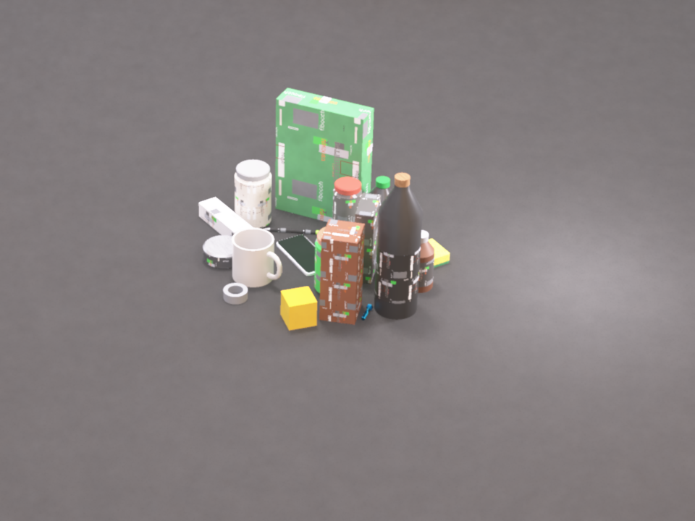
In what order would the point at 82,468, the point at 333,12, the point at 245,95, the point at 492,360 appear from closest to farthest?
the point at 82,468 → the point at 492,360 → the point at 245,95 → the point at 333,12

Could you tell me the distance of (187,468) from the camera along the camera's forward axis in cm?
311.0

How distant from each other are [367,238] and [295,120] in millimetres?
336

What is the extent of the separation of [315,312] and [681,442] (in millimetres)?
768

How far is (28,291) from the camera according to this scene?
11.680 ft

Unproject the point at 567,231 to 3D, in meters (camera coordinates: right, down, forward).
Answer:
(0.484, -0.065, 3.815)

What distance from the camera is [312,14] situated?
4.71 m

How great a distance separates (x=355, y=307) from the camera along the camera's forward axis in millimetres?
3471

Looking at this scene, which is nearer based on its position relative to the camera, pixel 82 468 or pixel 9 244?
pixel 82 468

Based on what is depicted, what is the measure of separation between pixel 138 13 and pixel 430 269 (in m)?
1.49

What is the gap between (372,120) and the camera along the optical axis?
369.5 cm

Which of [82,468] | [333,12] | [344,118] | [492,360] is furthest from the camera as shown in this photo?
[333,12]

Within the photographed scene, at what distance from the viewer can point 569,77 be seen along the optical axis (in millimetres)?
4436

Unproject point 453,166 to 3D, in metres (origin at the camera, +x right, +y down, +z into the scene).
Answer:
(0.247, -0.220, 4.040)

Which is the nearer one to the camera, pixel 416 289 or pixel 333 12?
pixel 416 289

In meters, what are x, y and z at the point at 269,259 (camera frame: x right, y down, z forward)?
(-0.161, -0.002, 3.582)

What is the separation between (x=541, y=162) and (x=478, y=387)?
89.6cm

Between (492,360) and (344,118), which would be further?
(344,118)

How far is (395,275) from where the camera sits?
3.46 metres

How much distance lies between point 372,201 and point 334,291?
230mm

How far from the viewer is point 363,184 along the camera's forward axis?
12.287 feet

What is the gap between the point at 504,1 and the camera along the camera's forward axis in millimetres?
4810

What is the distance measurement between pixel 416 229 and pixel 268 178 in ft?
1.51
